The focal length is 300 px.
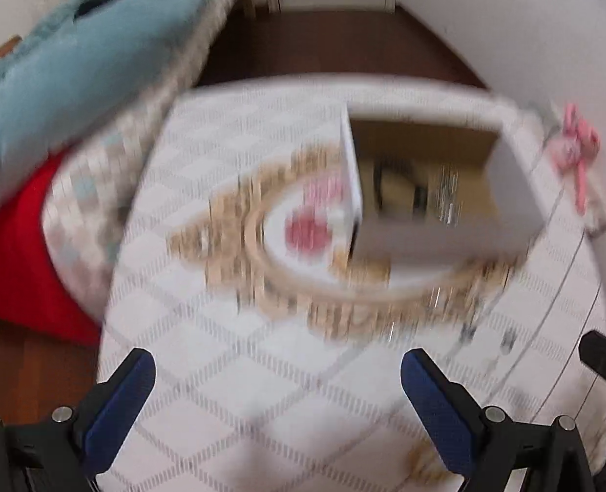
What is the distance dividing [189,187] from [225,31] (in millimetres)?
1853

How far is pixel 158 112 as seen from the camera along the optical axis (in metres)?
0.406

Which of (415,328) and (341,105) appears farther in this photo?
(341,105)

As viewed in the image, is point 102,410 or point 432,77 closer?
point 102,410

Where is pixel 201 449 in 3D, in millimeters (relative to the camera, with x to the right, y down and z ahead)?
(-76, 159, 185)

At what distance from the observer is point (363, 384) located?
0.209m

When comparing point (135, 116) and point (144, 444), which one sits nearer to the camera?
point (144, 444)

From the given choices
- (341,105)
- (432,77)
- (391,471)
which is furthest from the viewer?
(432,77)

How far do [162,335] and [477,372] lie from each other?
274mm

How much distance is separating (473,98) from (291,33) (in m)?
1.496

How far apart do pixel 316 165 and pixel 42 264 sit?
35.2 cm

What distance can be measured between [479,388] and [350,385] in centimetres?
11.4

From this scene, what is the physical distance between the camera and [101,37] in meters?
0.297

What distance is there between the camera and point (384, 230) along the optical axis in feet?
0.681

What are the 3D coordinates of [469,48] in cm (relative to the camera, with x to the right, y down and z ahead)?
(82.4, -96.2, 104.9)

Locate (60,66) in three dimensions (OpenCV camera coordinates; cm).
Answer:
(-32.5, -26.0, 25.4)

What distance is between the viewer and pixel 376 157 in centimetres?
29.7

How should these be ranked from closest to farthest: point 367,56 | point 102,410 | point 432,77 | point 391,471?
1. point 102,410
2. point 391,471
3. point 432,77
4. point 367,56

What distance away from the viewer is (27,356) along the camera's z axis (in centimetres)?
63.9

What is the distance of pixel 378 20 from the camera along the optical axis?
1557 mm

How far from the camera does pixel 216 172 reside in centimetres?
31.5

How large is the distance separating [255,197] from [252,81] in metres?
1.123

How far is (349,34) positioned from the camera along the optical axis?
1415 mm
